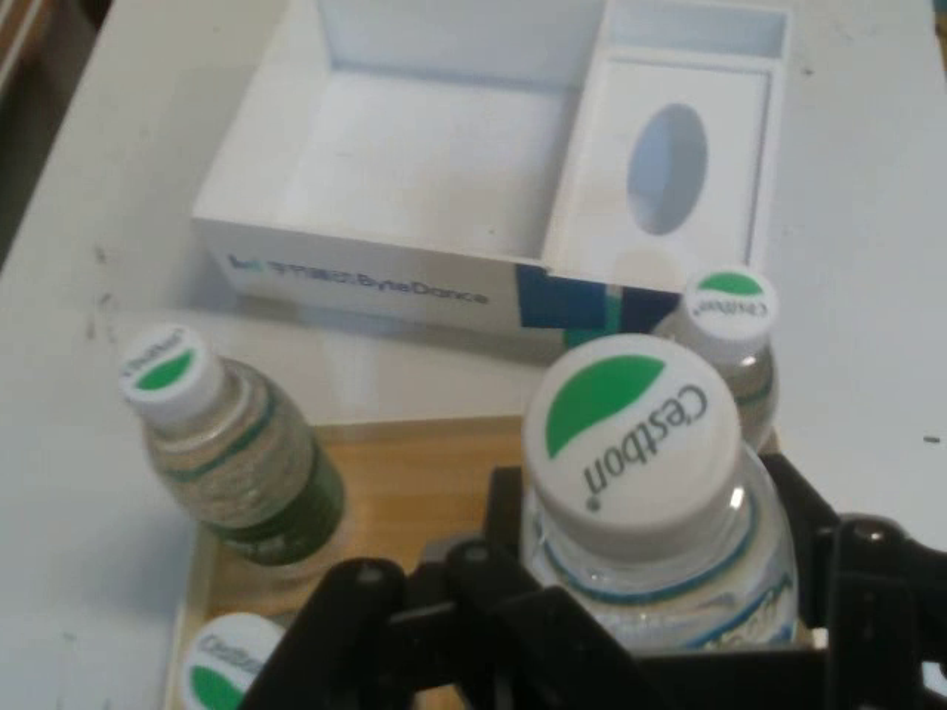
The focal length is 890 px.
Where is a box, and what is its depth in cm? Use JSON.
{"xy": [497, 166], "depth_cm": 57.6}
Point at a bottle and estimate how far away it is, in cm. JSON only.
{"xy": [234, 451], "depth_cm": 33.8}
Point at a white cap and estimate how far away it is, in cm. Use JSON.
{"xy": [632, 425], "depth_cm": 13.8}
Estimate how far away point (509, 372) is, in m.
0.510
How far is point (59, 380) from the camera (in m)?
0.536
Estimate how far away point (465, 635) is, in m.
0.127
